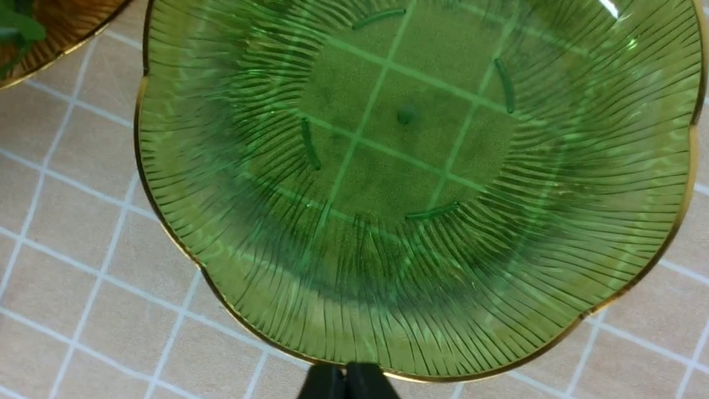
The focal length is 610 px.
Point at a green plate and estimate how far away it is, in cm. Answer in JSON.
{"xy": [418, 199], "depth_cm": 31.1}
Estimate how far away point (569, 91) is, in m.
0.30
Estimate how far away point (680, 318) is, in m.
0.30
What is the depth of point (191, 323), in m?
0.32
